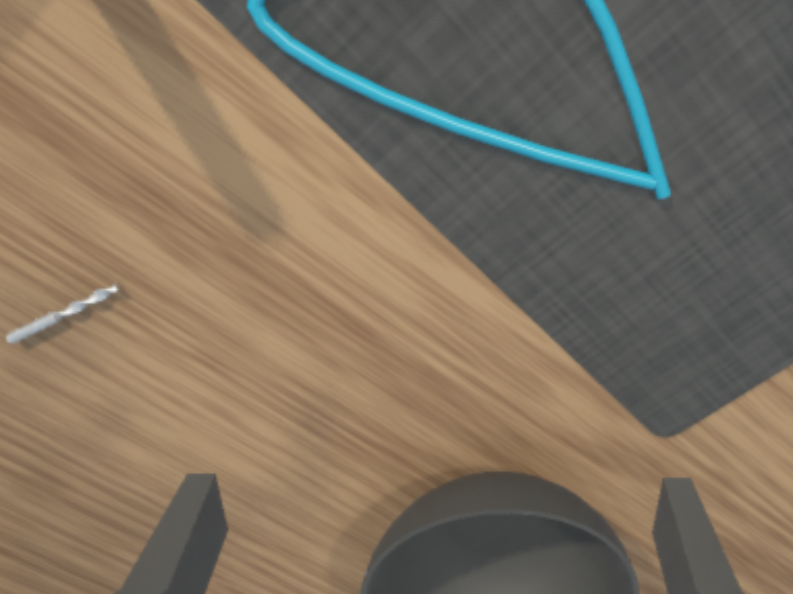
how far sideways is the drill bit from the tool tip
I need to move sideways to line up with the drill bit, and the move is 8.3 in to the left.
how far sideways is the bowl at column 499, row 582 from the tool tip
I need to move sideways to line up with the bowl, and the move is 0.8 in to the right.
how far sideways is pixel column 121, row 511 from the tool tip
I need to move sideways to line up with pixel column 121, row 511, and the move is 8.6 in to the left.
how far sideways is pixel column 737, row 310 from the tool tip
I need to move sideways to line up with pixel column 737, row 310, and the move is 5.7 in to the right.
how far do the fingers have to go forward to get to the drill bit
Counting only the direction the gripper points, the drill bit is ahead of the jaw tips by 9.0 in.
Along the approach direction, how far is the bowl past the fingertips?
Along the tool axis, the bowl sits beyond the tool tip by 8.9 in.
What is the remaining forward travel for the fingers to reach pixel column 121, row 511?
Projected onto the approach axis, the distance from the fingertips to pixel column 121, row 511 comes to 9.2 in.
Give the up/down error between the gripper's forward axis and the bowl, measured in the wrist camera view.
In gripper coordinates, the vertical delta from the gripper's pointing axis to the bowl is 12.4 in down.
